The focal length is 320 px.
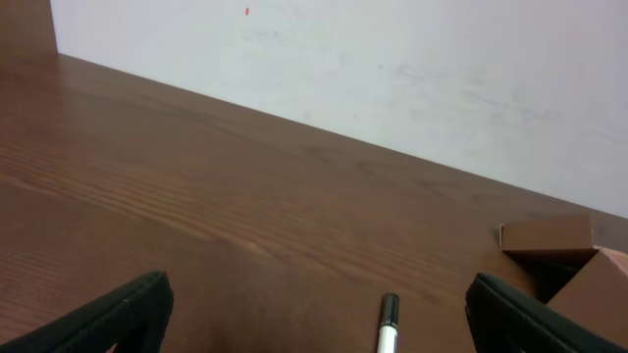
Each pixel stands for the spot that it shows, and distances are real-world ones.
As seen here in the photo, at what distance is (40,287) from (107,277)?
43 mm

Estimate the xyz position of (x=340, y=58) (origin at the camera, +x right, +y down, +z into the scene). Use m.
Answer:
(0.041, -0.209, 0.559)

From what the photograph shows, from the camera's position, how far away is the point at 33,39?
22.88 inches

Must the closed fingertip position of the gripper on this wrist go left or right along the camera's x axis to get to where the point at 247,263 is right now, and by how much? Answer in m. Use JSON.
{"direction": "left", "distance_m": 0.067}

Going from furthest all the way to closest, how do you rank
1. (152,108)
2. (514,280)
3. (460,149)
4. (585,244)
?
(460,149) > (152,108) > (514,280) > (585,244)

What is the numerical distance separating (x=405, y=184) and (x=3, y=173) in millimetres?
516

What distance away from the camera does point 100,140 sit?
42.2 cm

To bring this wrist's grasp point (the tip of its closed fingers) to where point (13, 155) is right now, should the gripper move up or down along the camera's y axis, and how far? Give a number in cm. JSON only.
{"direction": "up", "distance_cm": 5.8}

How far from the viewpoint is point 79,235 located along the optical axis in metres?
0.29

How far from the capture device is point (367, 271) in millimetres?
345

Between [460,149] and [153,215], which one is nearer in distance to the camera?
[153,215]

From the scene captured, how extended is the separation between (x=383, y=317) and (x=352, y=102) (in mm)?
404

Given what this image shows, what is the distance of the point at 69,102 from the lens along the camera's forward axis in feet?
1.58

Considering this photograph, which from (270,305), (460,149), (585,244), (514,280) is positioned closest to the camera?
(270,305)

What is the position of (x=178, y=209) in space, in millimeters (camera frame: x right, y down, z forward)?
(-153, 36, 351)

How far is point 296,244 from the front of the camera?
0.35 metres

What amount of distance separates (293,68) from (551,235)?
0.46 m

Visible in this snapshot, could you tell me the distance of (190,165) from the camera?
42.6cm

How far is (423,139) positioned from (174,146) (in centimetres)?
43.6

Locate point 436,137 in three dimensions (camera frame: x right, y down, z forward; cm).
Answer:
(22.6, -7.4, 60.1)

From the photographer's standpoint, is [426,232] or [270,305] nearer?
[270,305]

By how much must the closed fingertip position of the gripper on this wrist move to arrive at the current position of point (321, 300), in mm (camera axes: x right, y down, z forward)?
(5, 82, 203)

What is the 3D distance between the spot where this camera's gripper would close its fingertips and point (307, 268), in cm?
23.9

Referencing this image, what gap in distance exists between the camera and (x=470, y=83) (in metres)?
0.55

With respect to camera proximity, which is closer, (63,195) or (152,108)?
(63,195)

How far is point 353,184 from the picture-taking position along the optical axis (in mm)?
487

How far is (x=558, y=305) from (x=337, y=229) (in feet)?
0.79
